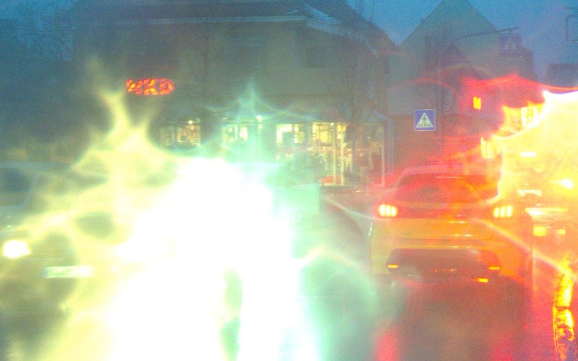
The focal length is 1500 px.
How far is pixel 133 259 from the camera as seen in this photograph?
49.8 feet

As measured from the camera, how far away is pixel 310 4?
2368 inches

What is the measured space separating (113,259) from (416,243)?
10.4 ft

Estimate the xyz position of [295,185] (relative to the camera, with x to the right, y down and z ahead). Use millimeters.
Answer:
(138, 120, 33541)

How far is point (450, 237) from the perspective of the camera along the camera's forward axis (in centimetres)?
1568

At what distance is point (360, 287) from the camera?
15666mm

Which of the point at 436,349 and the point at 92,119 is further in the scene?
the point at 92,119

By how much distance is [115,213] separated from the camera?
49.9 feet

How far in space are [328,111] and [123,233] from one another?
45.2m

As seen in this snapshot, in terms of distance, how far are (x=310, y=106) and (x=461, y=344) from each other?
4493 centimetres

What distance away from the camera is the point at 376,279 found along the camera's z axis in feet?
52.0

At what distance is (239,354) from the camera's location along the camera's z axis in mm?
11821

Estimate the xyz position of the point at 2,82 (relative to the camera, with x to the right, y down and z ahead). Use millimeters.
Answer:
(-5819, -1986, 30671)

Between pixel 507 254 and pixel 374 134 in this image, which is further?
pixel 374 134

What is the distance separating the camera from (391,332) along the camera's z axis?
15.7m

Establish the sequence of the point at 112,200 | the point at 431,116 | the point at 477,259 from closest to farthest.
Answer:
the point at 477,259 → the point at 112,200 → the point at 431,116

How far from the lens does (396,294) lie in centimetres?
1574

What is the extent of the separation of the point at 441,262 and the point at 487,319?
754 mm

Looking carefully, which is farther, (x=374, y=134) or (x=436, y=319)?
(x=374, y=134)

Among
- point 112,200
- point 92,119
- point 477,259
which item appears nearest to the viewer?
point 477,259

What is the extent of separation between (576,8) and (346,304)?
3130 centimetres

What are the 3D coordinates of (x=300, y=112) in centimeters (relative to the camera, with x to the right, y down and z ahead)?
(46, -270, 6044)

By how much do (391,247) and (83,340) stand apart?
11.0 ft
